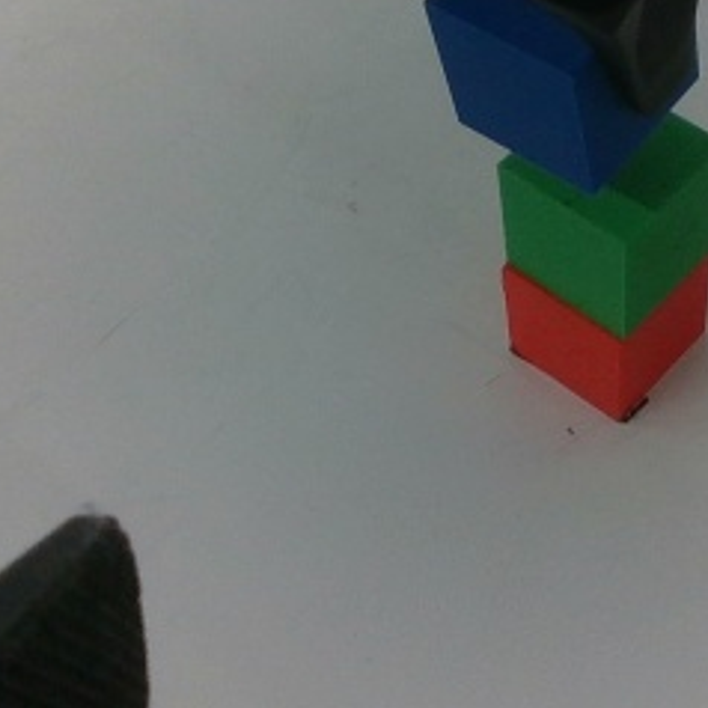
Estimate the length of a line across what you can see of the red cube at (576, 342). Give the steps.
True span ≈ 6.7 cm
Edge pixels: (510, 346), (700, 335)
Apparent span = √((700 − 510)² + (346 − 335)²) = 190 px
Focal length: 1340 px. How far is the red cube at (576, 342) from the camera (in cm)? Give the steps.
Depth = focal length × true span ÷ apparent span = 1340 × 6.7 ÷ 190 = 47.3 cm
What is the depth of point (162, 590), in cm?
44.6
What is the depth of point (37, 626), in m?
0.095
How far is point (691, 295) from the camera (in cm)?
44.7
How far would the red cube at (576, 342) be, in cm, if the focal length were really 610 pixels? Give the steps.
Depth = focal length × true span ÷ apparent span = 610 × 6.7 ÷ 190 = 21.5 cm
